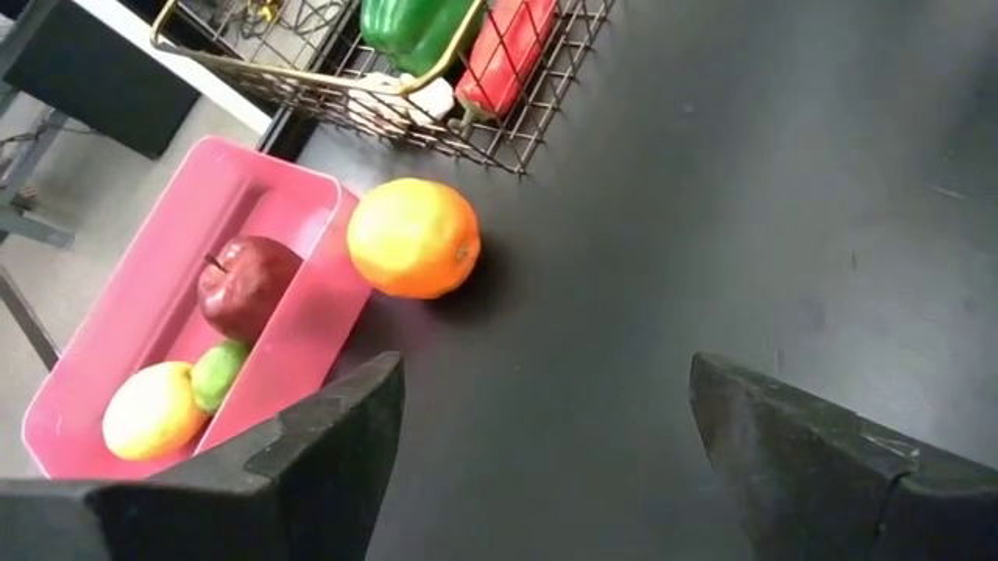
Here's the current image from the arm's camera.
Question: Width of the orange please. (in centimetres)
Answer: 7.5 centimeters

